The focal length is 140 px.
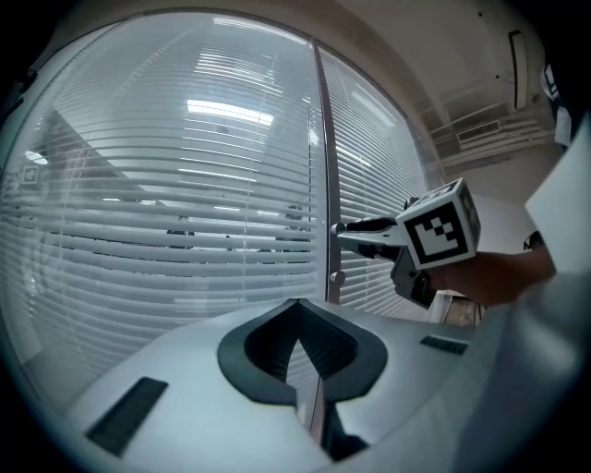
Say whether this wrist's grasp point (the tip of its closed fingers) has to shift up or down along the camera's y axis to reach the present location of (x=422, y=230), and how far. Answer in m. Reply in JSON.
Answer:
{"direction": "up", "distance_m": 0.058}

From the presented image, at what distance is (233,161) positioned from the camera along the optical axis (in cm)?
21.4

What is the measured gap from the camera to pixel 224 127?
206mm

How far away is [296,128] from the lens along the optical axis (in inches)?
11.02

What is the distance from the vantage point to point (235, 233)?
0.690 feet

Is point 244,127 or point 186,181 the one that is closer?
point 186,181

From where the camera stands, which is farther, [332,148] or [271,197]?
[332,148]

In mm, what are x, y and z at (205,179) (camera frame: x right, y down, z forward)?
(-146, -90, 192)

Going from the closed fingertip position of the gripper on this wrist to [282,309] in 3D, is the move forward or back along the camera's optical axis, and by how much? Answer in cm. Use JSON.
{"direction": "back", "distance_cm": 2.2}

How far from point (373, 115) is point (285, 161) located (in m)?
0.639

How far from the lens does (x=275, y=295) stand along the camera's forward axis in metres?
0.231

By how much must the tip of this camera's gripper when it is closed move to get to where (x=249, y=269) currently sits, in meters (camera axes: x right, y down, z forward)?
(-0.084, 0.001, 0.107)

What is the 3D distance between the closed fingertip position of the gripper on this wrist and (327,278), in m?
0.174

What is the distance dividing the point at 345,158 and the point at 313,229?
239 millimetres

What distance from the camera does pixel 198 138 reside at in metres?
0.184

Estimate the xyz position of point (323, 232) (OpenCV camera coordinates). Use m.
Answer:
(0.056, -0.007, 0.283)

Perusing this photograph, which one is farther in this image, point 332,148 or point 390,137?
point 390,137

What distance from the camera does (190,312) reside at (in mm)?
165

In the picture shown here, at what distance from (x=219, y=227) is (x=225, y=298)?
0.112m

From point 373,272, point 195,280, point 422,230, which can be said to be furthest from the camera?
point 373,272

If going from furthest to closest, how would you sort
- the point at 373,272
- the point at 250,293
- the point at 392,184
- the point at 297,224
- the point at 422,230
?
the point at 392,184
the point at 373,272
the point at 297,224
the point at 250,293
the point at 422,230

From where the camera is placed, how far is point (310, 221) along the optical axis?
276mm

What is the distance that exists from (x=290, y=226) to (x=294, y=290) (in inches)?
4.68

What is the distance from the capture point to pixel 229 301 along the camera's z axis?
19.5 cm

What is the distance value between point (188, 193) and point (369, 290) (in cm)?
48.0

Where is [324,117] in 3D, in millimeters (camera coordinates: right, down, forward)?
(77, -326, 313)

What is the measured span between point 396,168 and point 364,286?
21.90 inches
